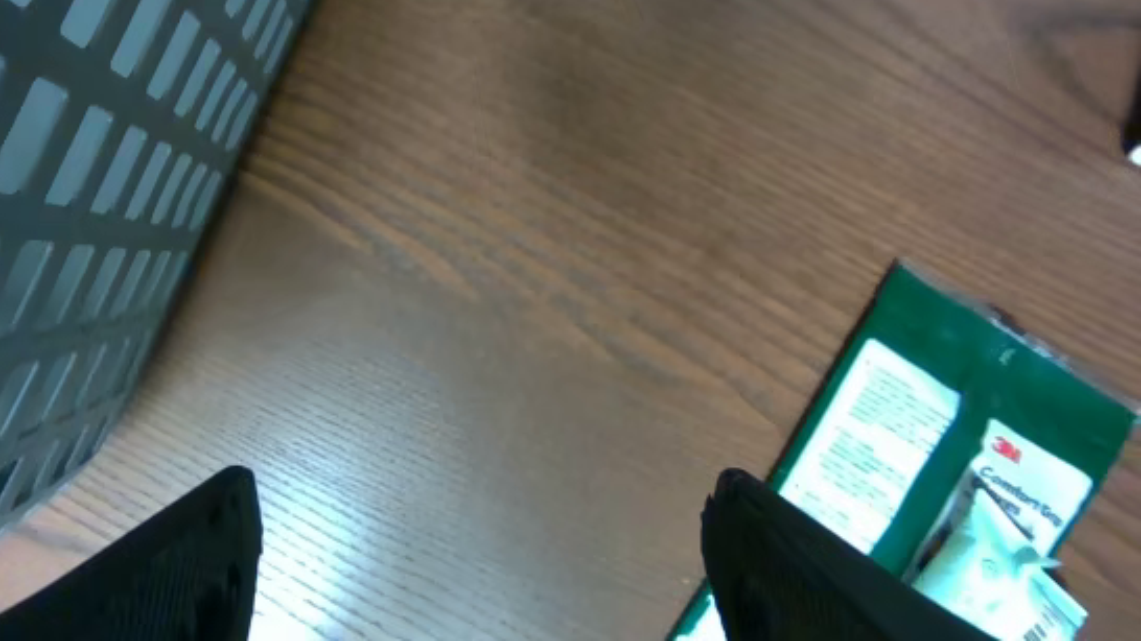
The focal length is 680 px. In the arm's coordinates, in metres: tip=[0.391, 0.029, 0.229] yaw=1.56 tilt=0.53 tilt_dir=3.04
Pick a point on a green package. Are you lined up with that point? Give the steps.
Green package: pixel (953, 408)
Spot straight below the gripper: (448, 372)
Offset right in the image: about 0.244 m
Offset up in the image: about -0.015 m
Image right, in the arm's axes = (cos(yaw), sin(yaw)) = (cos(1.56), sin(1.56)) = (0.011, 1.000)
Image up, in the arm's axes = (-sin(yaw), cos(yaw)) = (-1.000, 0.011)
Move = offset right * image right + offset up * image up = 0.244 * (0.011, 1.000) + (-0.015) * (-1.000, 0.011) = (0.018, 0.244) m
New position = tip + move = (0.391, 0.029) + (0.018, 0.244) = (0.409, 0.273) m
Distance to move = sqrt(0.018^2 + 0.244^2) = 0.245 m
Lined up (within 0.02 m)? 0.245 >= 0.02, so no
